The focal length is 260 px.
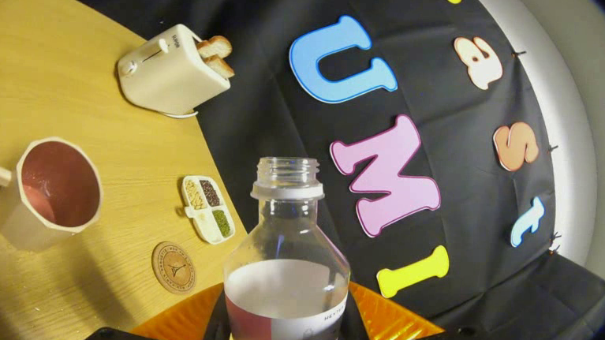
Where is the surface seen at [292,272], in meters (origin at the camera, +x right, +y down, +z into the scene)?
(-0.004, 0.047, 0.095)

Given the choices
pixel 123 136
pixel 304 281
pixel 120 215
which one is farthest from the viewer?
pixel 123 136

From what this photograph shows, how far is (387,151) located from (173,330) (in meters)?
0.768

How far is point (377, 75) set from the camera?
754 millimetres

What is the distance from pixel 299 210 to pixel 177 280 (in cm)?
28.2

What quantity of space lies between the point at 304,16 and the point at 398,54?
0.356 metres

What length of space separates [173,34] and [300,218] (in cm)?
46.5

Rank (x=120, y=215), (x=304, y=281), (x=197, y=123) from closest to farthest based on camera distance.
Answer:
(x=304, y=281)
(x=120, y=215)
(x=197, y=123)

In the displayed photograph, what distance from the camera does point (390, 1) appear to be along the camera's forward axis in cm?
73.8

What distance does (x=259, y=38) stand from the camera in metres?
0.752

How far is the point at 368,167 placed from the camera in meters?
0.766

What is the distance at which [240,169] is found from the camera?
30.38 inches

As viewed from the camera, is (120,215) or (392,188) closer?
(120,215)

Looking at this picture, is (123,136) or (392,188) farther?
(392,188)

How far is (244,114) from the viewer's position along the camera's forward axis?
76.4 cm

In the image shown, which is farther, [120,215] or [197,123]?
[197,123]

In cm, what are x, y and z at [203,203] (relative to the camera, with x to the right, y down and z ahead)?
(-18.7, 7.2, 46.3)

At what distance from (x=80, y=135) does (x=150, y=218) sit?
0.570 feet

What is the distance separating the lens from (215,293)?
0.117m

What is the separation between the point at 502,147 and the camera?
0.763m

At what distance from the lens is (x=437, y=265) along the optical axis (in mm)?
778

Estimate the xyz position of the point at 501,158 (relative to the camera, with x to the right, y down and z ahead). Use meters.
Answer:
(0.752, -0.055, 0.765)

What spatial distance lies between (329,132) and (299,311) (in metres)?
0.706
